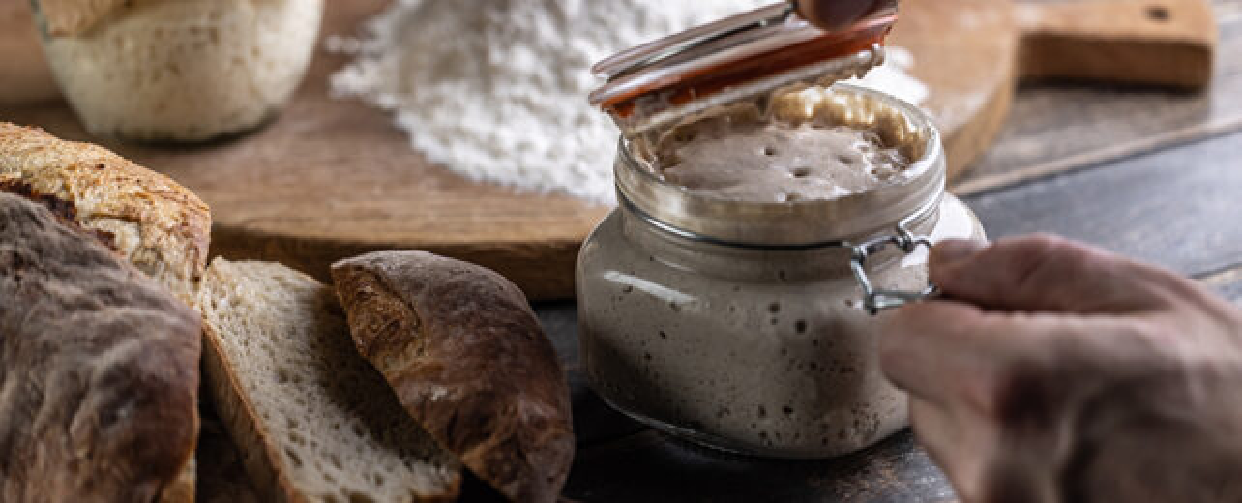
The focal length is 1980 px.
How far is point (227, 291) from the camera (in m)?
0.636
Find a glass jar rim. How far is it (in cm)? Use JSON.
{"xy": [792, 215], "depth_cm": 55.3}
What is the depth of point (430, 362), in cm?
56.1
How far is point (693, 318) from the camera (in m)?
0.568
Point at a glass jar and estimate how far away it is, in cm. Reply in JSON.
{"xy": [763, 298], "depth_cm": 56.0}
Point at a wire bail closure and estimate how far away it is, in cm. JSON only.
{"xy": [881, 295], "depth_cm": 54.3}
